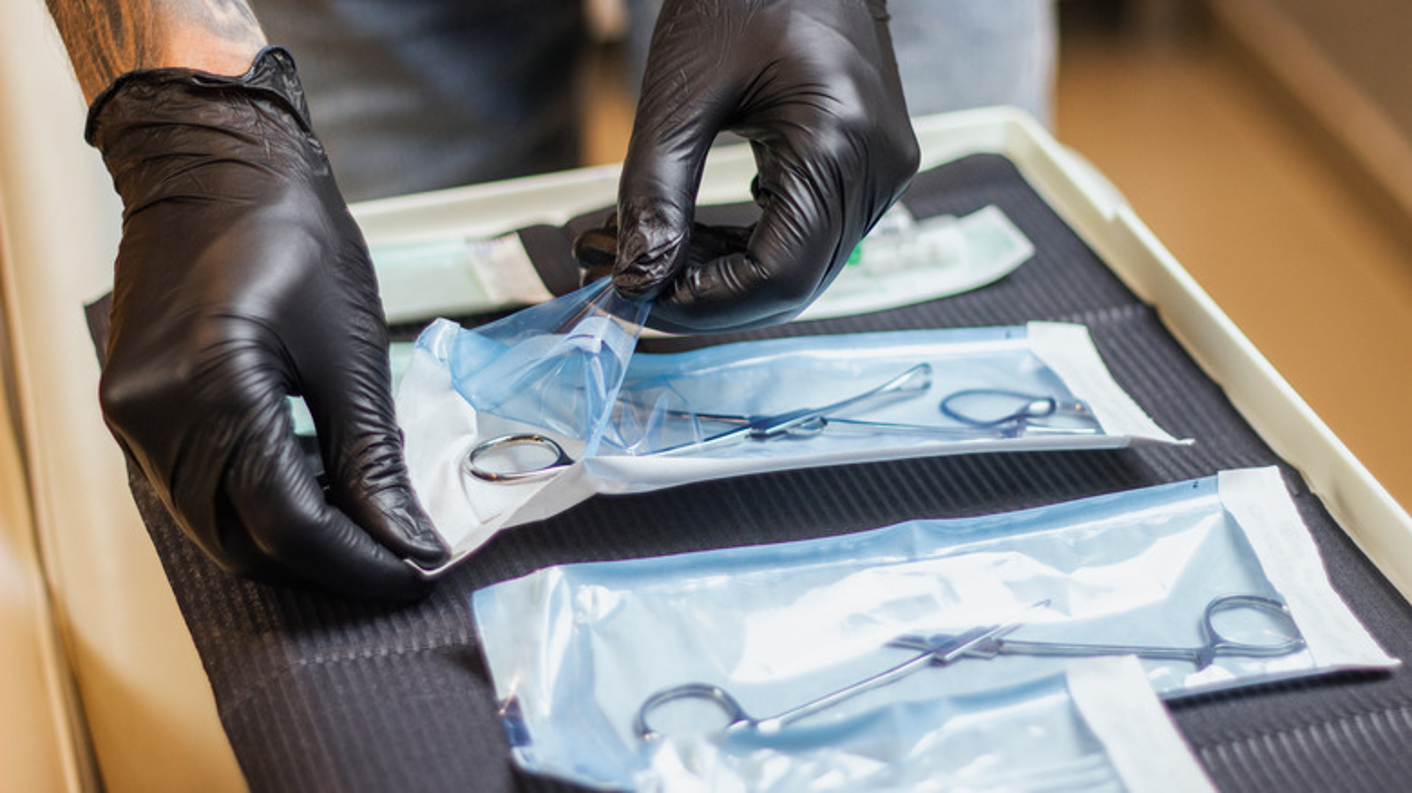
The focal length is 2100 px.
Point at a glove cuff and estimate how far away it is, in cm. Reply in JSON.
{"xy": [190, 93], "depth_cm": 66.4}
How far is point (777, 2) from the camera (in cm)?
71.9
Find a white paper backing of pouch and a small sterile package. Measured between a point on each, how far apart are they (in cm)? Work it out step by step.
White paper backing of pouch: pixel (581, 480), depth ≈ 63.8 cm
Small sterile package: pixel (723, 408), depth ≈ 69.7 cm
Offset in the image plane ≈ 4.8 cm
Depth offset = 69.7 - 63.8 = 5.9 cm
Distance = √(offset in the image plane² + depth offset²) = √(4.8² + 5.9²) = 7.6 cm
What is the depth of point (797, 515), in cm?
67.1
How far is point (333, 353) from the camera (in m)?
0.638
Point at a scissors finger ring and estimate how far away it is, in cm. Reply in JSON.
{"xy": [505, 457], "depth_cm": 66.7}
